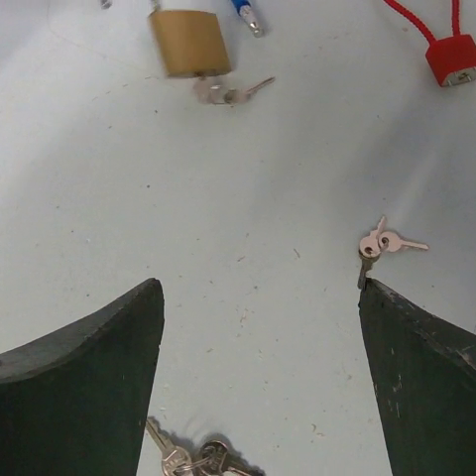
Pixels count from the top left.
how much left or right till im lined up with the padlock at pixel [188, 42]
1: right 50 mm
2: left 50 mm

2: left 50 mm

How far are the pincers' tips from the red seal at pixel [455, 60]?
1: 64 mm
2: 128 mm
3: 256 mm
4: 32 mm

3: 256 mm

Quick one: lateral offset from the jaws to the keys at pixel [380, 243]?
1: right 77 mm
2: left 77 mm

1: right 77 mm

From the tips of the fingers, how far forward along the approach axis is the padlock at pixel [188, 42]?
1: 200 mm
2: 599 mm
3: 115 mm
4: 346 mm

1: 200 mm

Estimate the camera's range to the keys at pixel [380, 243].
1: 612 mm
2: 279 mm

2: 279 mm

